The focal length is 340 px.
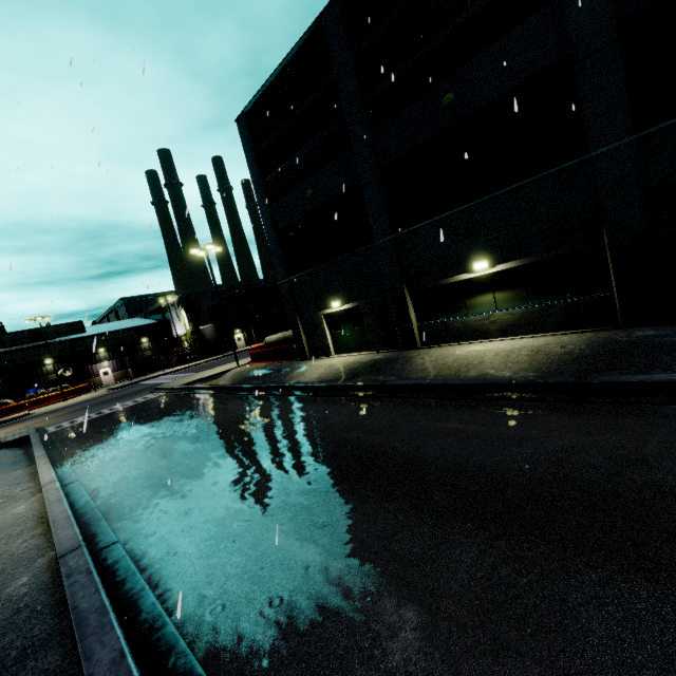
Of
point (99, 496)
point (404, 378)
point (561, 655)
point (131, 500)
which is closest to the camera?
point (561, 655)

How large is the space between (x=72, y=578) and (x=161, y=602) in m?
1.41

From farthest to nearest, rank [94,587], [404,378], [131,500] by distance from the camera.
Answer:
[404,378]
[131,500]
[94,587]

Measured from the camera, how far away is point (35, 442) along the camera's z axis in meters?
15.4

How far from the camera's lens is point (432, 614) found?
9.71 feet

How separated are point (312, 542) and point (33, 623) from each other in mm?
3812

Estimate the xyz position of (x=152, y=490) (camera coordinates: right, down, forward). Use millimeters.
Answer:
(-3963, 3263, 7227)

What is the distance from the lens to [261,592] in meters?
3.70

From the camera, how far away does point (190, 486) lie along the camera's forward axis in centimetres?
695

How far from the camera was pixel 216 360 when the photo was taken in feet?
149

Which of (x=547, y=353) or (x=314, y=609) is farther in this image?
(x=547, y=353)

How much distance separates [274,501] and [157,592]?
1871 millimetres

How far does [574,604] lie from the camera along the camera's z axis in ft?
8.98

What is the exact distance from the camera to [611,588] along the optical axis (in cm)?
279

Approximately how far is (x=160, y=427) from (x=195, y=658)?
38.4ft

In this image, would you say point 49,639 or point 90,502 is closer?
point 49,639

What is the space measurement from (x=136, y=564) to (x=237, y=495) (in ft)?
5.51

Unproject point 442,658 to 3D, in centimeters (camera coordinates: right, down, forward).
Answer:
(80, 246, 259)

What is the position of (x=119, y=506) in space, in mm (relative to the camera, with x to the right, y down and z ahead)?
(-4419, 3413, 6848)

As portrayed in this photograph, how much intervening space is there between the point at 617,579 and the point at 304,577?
2937 millimetres

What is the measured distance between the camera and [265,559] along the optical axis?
4.20 metres

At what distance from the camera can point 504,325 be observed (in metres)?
12.6

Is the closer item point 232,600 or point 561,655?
point 561,655
